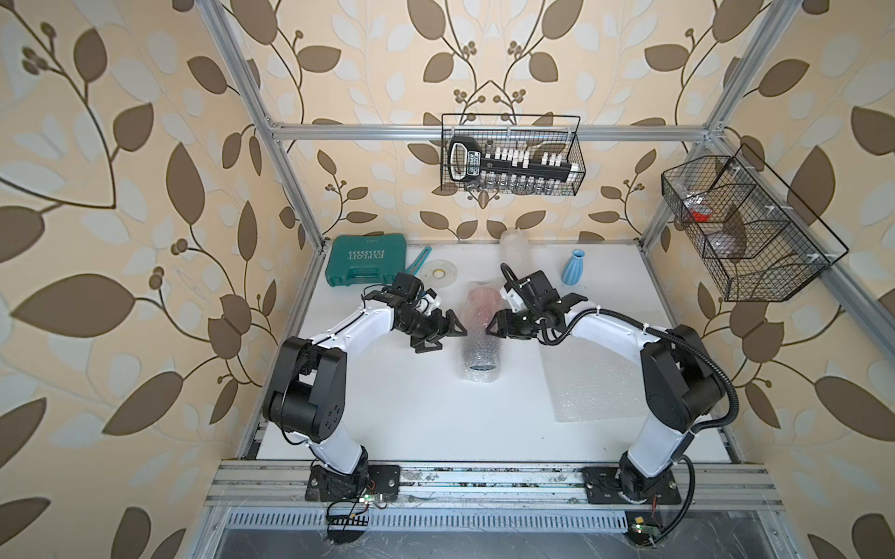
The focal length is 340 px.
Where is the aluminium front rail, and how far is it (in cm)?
(230, 483), 77.1 cm
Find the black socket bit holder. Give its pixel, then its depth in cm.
(468, 160), 85.7 cm
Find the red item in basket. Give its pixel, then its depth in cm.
(701, 218), 83.0 cm
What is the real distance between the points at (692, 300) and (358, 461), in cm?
100.6
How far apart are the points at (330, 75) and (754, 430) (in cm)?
132.4
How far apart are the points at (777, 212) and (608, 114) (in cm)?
44.4
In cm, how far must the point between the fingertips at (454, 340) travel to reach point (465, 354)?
4.5
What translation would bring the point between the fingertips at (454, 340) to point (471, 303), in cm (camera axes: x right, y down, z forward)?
4.7, -8.5, 9.0
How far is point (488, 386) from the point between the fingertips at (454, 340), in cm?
15.7
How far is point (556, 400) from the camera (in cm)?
87.2
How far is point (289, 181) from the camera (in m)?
1.040
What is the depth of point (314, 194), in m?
1.117
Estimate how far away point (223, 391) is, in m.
0.789
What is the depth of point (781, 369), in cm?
74.0
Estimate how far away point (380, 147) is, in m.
0.985
